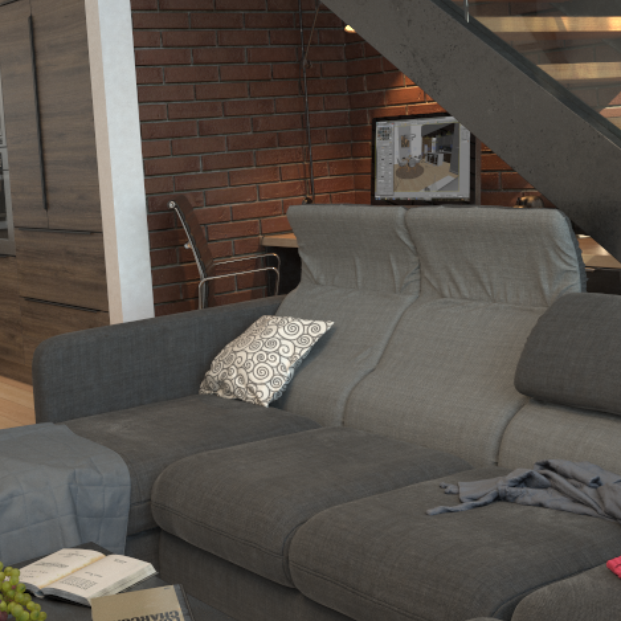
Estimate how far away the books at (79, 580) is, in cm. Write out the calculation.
Endpoints: (19, 579), (154, 568)
Actual size ~ 28.2 cm
Size in pixels = sqrt((154 - 19)**2 + (579 - 568)**2) = 135 px
Focal length ~ 1170 px
Depth = focal length * actual size / size in pixels = 1170 * 28.2 / 135 = 244.4 cm
